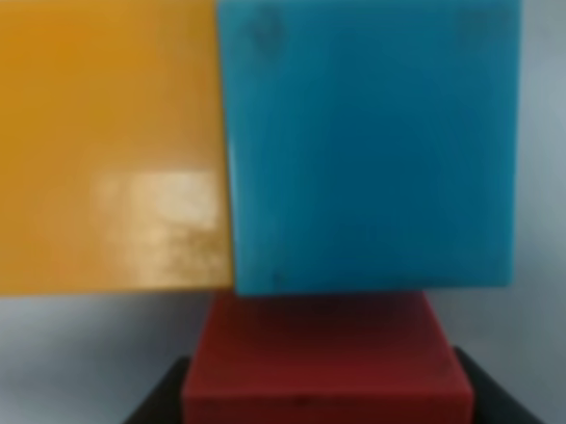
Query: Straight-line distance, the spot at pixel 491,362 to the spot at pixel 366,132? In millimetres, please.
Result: 73
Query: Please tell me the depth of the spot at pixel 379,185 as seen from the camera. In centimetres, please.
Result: 8
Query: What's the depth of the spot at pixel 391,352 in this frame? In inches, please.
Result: 4
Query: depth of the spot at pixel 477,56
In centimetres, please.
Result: 8
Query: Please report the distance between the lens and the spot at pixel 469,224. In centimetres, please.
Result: 8
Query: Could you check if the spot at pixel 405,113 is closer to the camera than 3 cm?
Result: no
